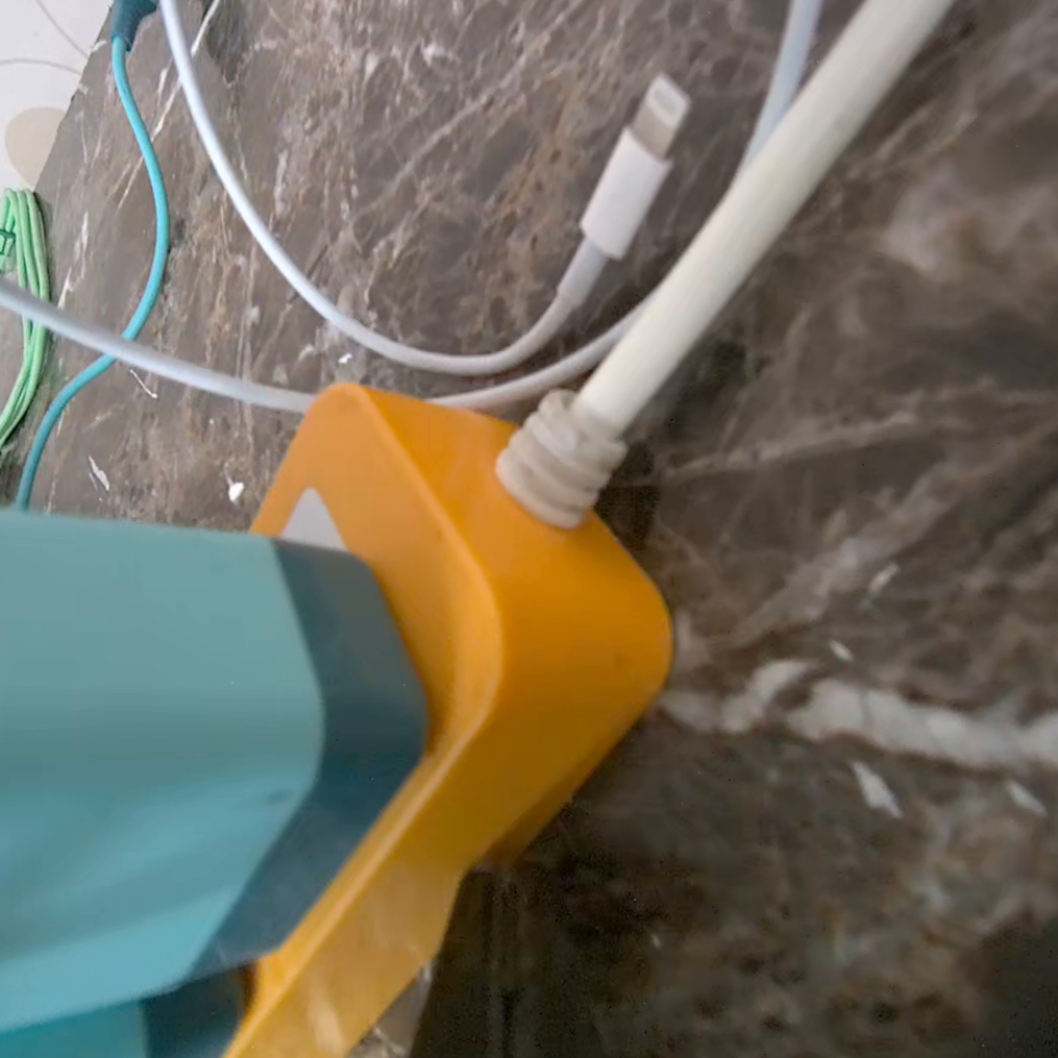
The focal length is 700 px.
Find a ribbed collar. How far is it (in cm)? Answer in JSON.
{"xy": [555, 469], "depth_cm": 8.2}
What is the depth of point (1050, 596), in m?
0.06
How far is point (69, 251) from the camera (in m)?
0.30
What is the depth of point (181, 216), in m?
0.21
